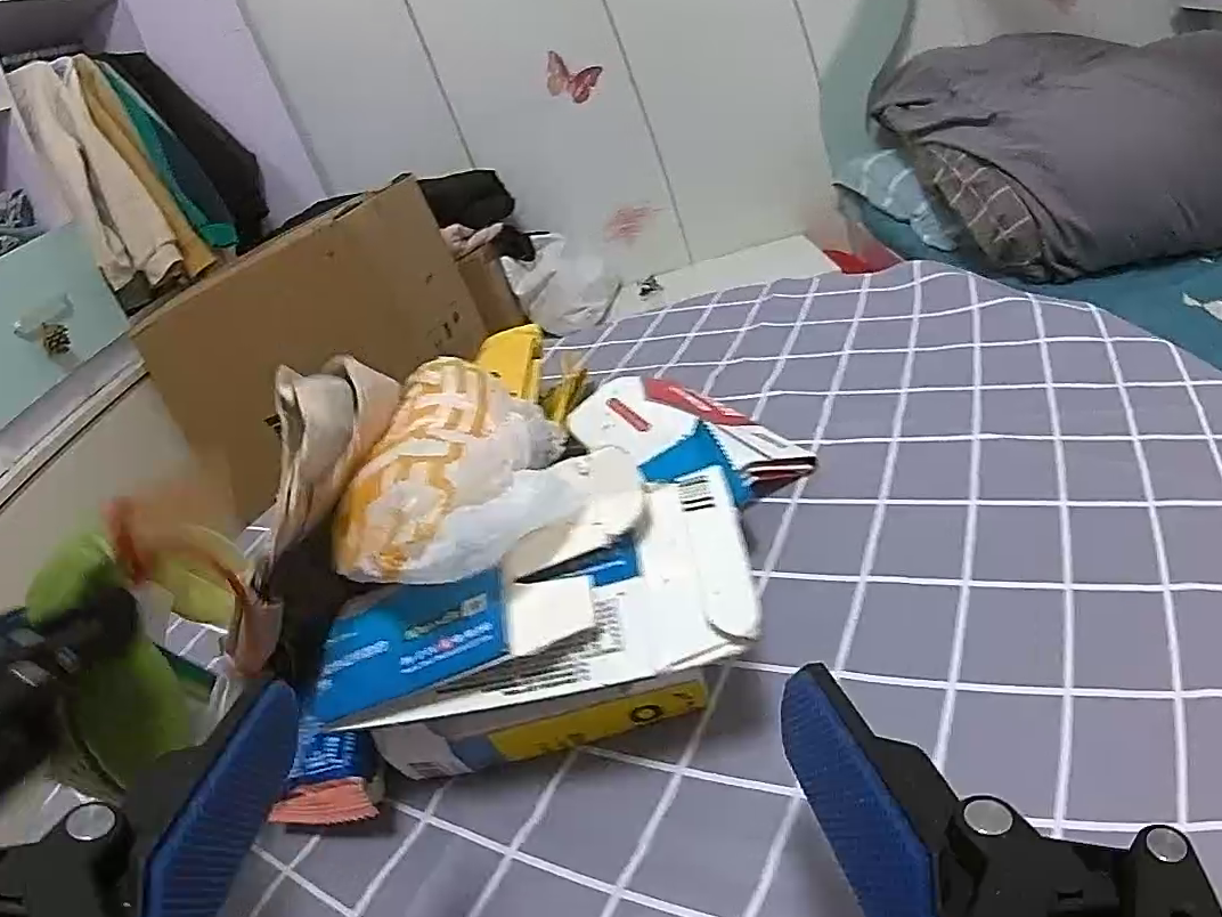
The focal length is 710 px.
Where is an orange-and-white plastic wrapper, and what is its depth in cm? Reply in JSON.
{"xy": [456, 481], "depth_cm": 17.7}
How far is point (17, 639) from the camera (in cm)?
12.8
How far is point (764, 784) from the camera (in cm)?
16.0
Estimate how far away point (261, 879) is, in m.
0.187
